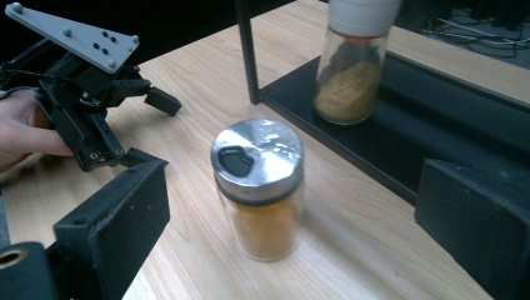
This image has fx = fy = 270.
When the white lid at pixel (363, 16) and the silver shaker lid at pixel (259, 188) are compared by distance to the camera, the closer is the silver shaker lid.
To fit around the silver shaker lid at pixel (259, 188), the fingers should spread 4.6 centimeters.
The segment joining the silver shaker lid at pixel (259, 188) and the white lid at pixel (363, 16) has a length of 16.4 centimeters.
